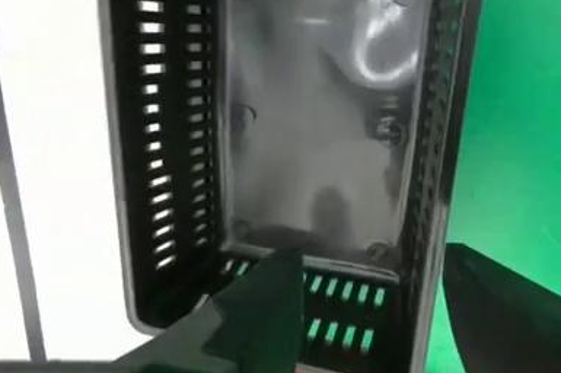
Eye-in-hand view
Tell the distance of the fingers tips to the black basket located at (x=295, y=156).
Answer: ~101mm
